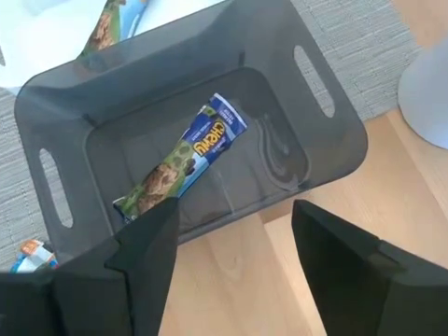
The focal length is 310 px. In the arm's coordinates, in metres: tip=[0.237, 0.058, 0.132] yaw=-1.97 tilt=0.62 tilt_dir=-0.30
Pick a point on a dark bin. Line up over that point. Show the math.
Dark bin: pixel (231, 176)
Going straight down, the gripper lands at: (232, 236)
Gap right in the picture ≈ 0.001 m
Gap up in the picture ≈ 0.050 m
Picture right, in the arm's axes = (cos(yaw), sin(yaw)) = (cos(-1.97), sin(-1.97)) = (-0.389, -0.921)
Picture up, in the arm's axes = (-sin(yaw), cos(yaw)) = (0.921, -0.389)
Move = gap right · picture right + gap up · picture up = 0.001 · (-0.389, -0.921) + 0.050 · (0.921, -0.389) = (0.046, -0.020) m
Goal = tip + move = (0.237, 0.058) + (0.046, -0.020) = (0.283, 0.038) m
Distance to move = √(0.046² + (-0.020)²) = 0.050 m
Lined up already (within 0.02 m)? 0.050 ≥ 0.02, so no
